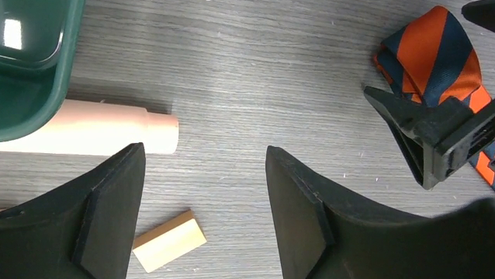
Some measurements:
If a person looks straight into the lens, is the orange-and-navy diagonally striped fabric necktie on their left side relative to the wooden block located at 176,238? -> yes
Suppose the image is a map with north at the bottom. Is the orange-and-navy diagonally striped fabric necktie north of the wooden block located at 176,238? -> no
If you cut out the orange-and-navy diagonally striped fabric necktie and the wooden block located at 176,238 and pasted them in a row keeping their left-to-right order, which would be leftmost, the orange-and-navy diagonally striped fabric necktie or the wooden block located at 176,238? -> the wooden block
